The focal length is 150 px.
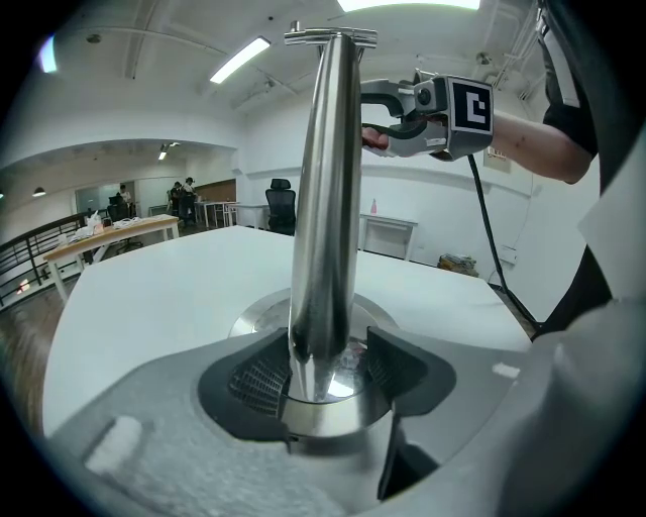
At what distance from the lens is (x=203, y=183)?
449.1 cm

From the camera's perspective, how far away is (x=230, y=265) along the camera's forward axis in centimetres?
30.4

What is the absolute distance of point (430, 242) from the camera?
2074 millimetres

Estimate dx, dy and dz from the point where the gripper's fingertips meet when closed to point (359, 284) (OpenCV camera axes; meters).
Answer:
(0.054, 0.003, 0.159)

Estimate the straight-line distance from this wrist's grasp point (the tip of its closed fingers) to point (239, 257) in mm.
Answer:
318

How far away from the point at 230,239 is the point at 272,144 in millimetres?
3417

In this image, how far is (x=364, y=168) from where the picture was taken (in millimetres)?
2197

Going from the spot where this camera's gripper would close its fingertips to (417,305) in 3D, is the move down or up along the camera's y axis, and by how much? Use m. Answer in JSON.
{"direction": "down", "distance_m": 0.030}

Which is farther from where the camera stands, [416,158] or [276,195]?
[276,195]

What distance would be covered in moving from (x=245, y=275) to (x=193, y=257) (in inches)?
7.61

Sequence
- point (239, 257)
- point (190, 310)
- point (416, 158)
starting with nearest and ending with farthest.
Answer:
point (190, 310) → point (239, 257) → point (416, 158)

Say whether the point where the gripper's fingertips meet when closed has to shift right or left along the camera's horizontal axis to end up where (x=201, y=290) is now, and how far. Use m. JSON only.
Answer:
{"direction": "left", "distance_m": 0.220}

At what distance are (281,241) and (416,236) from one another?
2.312 meters

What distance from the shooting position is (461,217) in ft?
5.689

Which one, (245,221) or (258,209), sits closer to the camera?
(258,209)

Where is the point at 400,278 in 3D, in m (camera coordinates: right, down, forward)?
(0.152, 0.051, 0.289)

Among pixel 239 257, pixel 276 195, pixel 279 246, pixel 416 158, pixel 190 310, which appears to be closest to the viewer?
pixel 190 310

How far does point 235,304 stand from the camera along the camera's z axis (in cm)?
19.7

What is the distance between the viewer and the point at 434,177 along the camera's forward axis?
1.765 meters

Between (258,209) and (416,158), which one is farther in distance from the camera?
(258,209)

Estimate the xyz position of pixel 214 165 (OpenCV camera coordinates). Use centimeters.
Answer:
(-364.9, -290.7, 390.7)

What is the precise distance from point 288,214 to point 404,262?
2358 millimetres

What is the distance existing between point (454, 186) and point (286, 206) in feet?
8.568

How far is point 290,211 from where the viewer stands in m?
2.481

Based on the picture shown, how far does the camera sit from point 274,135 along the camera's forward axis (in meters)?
2.702

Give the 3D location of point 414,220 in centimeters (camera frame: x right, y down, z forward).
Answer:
(135.4, -50.2, 210.0)

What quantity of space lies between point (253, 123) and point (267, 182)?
63.52 inches
